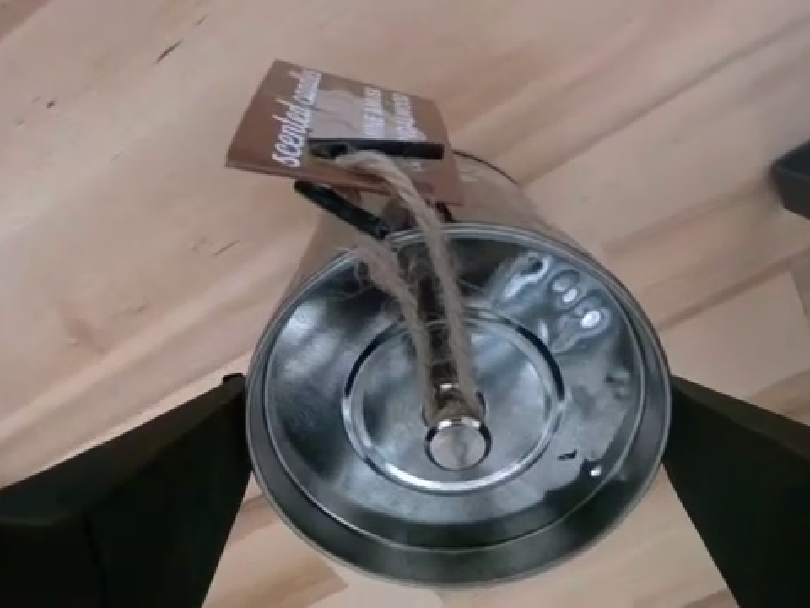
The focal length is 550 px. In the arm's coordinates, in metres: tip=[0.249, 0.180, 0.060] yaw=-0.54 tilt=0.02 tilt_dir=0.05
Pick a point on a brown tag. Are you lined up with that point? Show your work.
Brown tag: at (314, 103)
Going straight down, the gripper lands at: (461, 404)
Error right in the picture ≈ -0.029 m
Error up in the picture ≈ 0.057 m
Picture right, in the arm's axes = (cos(yaw), sin(yaw)) = (cos(-0.54), sin(-0.54)) = (0.858, -0.514)
Picture up, in the arm's axes = (-sin(yaw), cos(yaw)) = (0.514, 0.858)
Move = error right · picture right + error up · picture up = -0.029 · (0.858, -0.514) + 0.057 · (0.514, 0.858) = (0.004, 0.064) m
Target = tip + move = (0.249, 0.180) + (0.004, 0.064) = (0.253, 0.244) m
Distance to move = √(0.004² + 0.064²) = 0.064 m
Lined up (within 0.02 m)? 0.064 ≥ 0.02, so no
